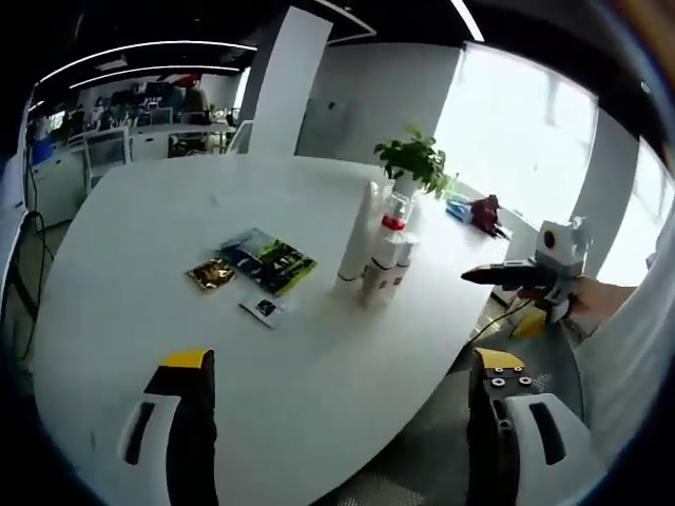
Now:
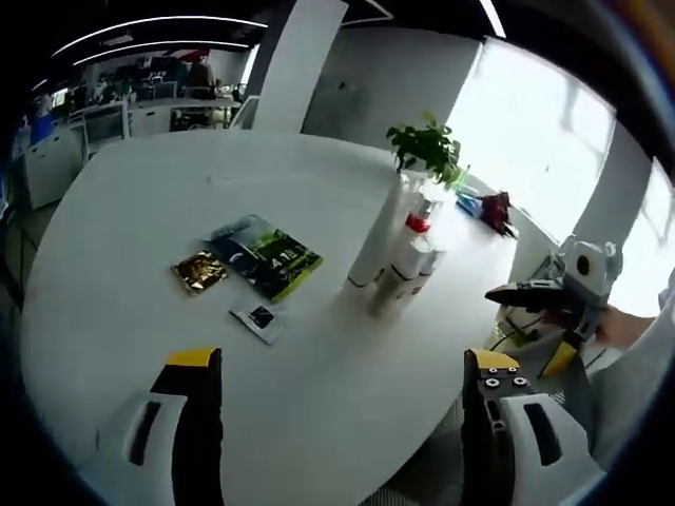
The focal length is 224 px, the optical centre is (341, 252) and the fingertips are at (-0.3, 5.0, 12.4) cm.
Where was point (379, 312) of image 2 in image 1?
[365, 301]
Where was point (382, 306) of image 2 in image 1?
[368, 295]
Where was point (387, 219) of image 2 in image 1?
[364, 221]
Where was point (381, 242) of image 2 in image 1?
[362, 243]
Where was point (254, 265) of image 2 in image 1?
[259, 268]
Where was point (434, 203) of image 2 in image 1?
[407, 205]
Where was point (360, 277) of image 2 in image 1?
[347, 273]
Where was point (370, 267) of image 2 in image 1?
[356, 264]
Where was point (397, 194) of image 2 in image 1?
[369, 198]
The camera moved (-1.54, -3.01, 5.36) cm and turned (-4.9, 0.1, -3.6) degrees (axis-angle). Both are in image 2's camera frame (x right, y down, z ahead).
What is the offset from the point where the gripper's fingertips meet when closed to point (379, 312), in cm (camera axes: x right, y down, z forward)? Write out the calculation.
Same point in image 1: (365, 301)
Lens distortion: small
With the camera's turn undone = (365, 301) rotated by (4.9, -0.1, 3.6) degrees = (362, 283)
Parallax in y = 283 - 312 = -29 px
Pixels from centre = 283 - 252 = 31 px
Depth = (focal length × move down - pixels from centre × move ahead) / parallax = (224 × (-3.01) - 31 × 5.36) / (-29) = (-674.24 - 166.16) / (-29) = -840.4 / (-29) = 29.0 cm
Right of the camera ≈ 5.0 cm
Down from the camera ≈ 8.0 cm
From the fingertips = (right, down, depth) - fingertips = (5.0, 8.0, 29.0) - (-0.3, 5.0, 12.4) = (5.3, 3.0, 16.6) cm
If I closed now, would that point be between the fingertips? no
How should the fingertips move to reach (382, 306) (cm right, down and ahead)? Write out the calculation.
Same point in image 1: (368, 295)
Lens distortion: small
With the camera's turn undone = (368, 295) rotated by (4.9, -0.1, 3.6) degrees = (365, 277)
Parallax in y = 277 - 306 = -29 px
Pixels from centre = 277 - 252 = 25 px
Depth = (focal length × move down - pixels from centre × move ahead) / parallax = (224 × (-3.01) - 25 × 5.36) / (-29) = (-674.24 - 134) / (-29) = -808.24 / (-29) = 27.9 cm
Right of the camera ≈ 5.2 cm
Down from the camera ≈ 6.9 cm
From the fingertips = (right, down, depth) - fingertips = (5.2, 6.9, 27.9) - (-0.3, 5.0, 12.4) = (5.5, 1.9, 15.5) cm
If I closed now, would that point be between the fingertips? no
